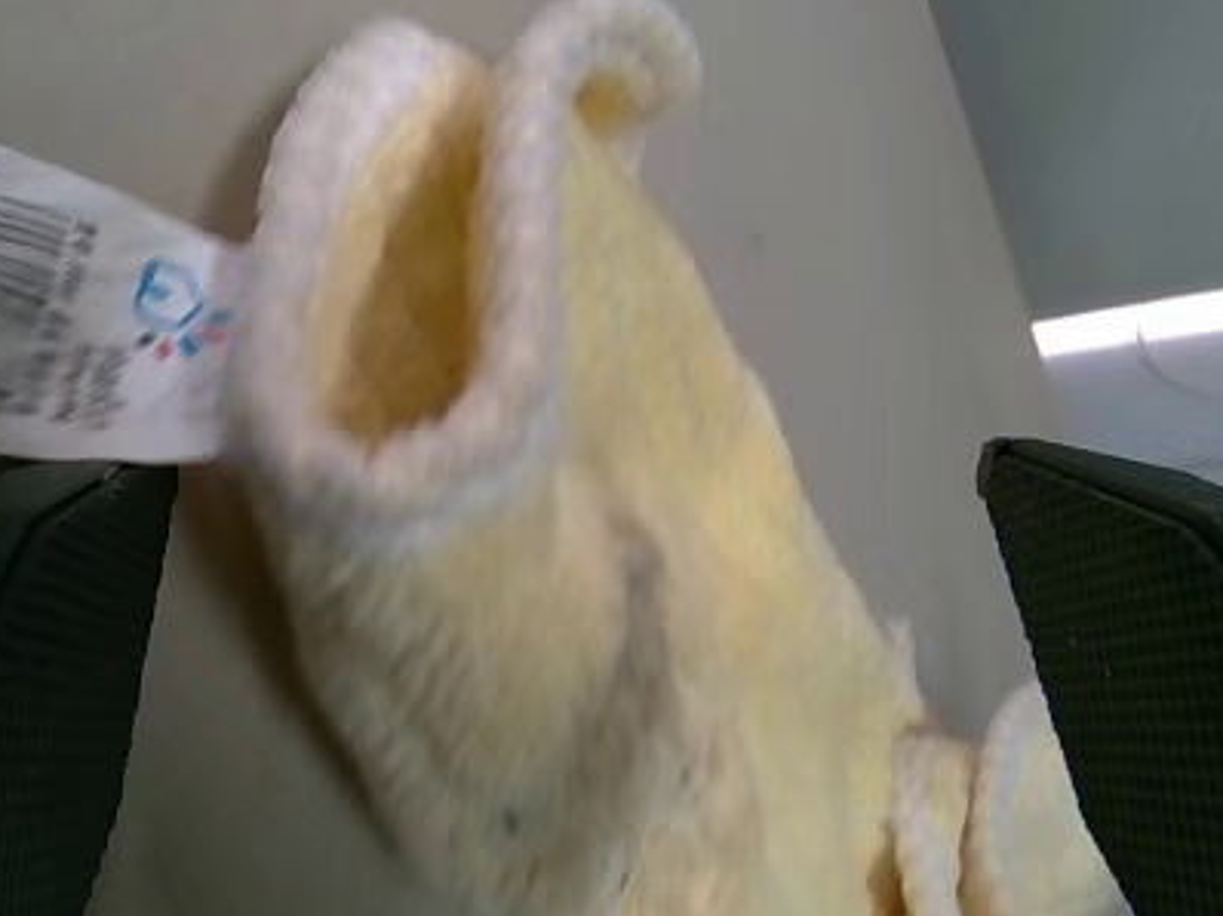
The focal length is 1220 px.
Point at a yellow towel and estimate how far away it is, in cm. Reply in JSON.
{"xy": [616, 696], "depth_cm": 12.6}
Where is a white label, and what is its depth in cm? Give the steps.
Pixel: (29, 311)
Opposite edges: (5, 452), (90, 182)
Size in pixels = sqrt((90 - 5)^2 + (452 - 182)^2) = 283 px
Physical size: about 2.3 cm
Depth = focal length * physical size / size in pixels = 1220 * 2.3 / 283 = 9.9 cm
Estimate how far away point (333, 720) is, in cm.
11.0
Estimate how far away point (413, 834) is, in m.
0.12
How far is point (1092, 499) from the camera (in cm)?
8.8
